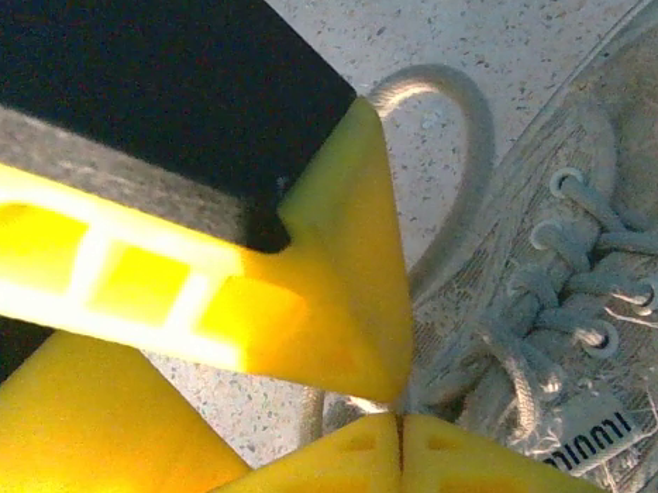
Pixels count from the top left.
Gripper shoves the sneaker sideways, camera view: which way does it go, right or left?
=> right
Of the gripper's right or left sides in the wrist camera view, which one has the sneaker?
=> right
